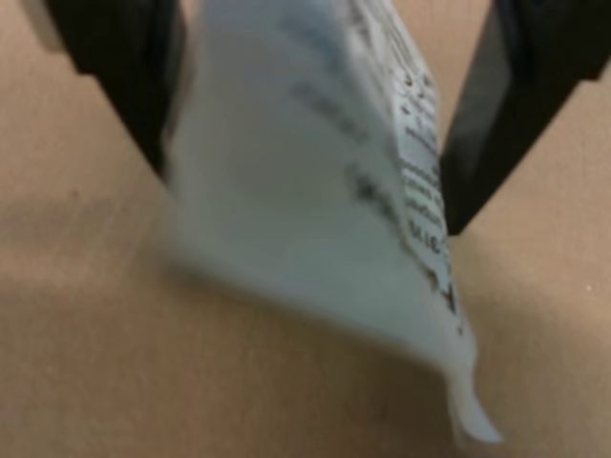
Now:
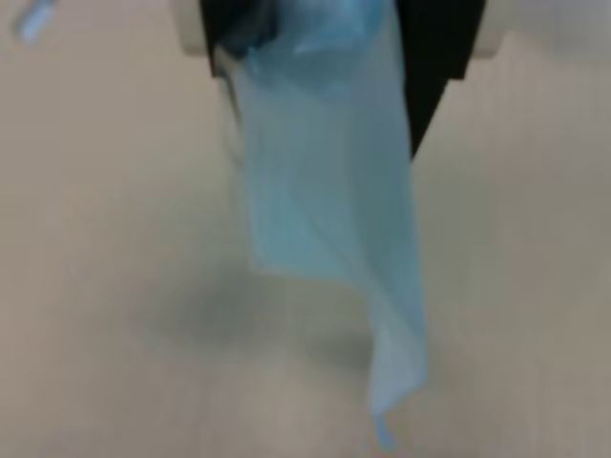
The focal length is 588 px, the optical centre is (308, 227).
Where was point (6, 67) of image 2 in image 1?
out of view
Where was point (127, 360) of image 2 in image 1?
out of view
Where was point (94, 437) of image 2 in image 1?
out of view
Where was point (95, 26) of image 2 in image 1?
out of view
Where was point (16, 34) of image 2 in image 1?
out of view
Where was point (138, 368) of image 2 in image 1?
out of view
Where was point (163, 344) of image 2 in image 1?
out of view
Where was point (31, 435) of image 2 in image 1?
out of view
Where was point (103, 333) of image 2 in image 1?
out of view
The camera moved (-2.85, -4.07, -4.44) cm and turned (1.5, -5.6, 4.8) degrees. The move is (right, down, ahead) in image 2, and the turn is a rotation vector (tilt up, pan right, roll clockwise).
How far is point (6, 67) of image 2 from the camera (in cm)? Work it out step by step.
In image 1: out of view, so can't triangulate
Depth ≈ 22.9 cm
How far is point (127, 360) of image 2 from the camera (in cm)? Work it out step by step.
In image 1: out of view, so can't triangulate
Depth ≈ 16.5 cm
